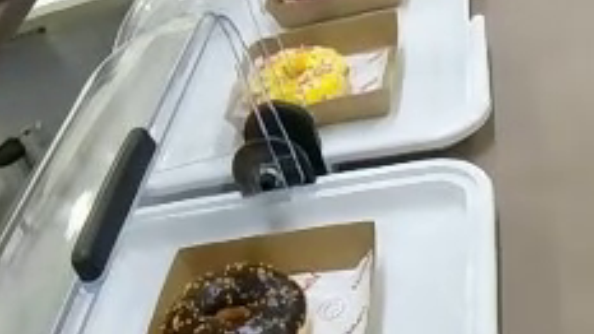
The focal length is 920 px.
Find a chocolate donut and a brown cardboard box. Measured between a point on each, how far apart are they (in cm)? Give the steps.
Chocolate donut: pixel (238, 322), depth ≈ 56.2 cm
Brown cardboard box: pixel (335, 246), depth ≈ 60.3 cm
Offset across the image ≈ 7.7 cm
Depth offset = 60.3 - 56.2 = 4.1 cm
Total distance = sqrt(offset across the image^2 + depth offset^2) = sqrt(7.7^2 + 4.1^2) = 8.7 cm
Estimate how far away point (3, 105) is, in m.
2.281
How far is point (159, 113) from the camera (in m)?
0.452
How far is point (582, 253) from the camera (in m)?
0.569
